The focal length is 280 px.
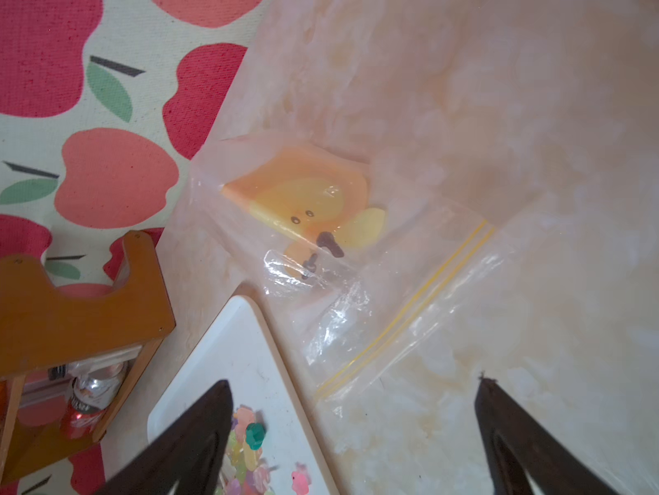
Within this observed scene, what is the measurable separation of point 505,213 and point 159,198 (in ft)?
1.721

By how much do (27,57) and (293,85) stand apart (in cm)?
26.3

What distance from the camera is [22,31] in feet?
0.908

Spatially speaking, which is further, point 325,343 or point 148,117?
point 148,117

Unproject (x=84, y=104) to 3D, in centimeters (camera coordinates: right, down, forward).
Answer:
(-28.7, -15.7, 34.7)

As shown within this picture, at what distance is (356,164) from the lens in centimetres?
23.2

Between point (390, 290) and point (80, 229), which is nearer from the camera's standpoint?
point (390, 290)

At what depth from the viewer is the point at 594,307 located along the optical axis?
5.31 inches

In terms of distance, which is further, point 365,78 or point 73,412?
point 73,412

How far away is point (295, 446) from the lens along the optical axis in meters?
0.279

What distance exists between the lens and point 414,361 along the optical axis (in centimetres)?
20.1

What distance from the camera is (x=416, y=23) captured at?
19.7cm

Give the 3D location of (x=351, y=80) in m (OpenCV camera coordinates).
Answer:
(0.020, -0.135, 0.236)

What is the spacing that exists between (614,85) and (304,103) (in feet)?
0.753

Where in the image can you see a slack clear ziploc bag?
(338, 240)

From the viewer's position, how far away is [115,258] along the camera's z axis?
1.927 feet

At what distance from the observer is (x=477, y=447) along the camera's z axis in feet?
0.569

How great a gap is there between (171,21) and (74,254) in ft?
1.487
